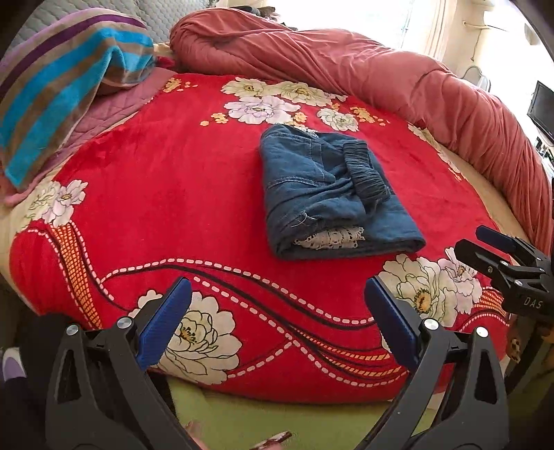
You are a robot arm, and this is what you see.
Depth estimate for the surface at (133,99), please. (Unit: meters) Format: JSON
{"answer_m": 0.408}
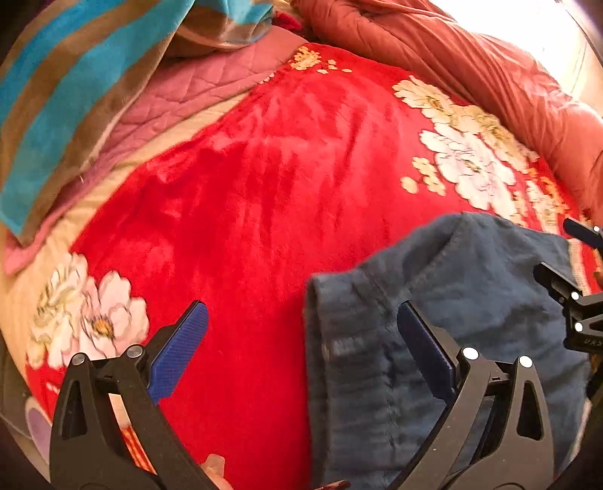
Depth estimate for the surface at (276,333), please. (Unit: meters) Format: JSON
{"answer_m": 0.121}
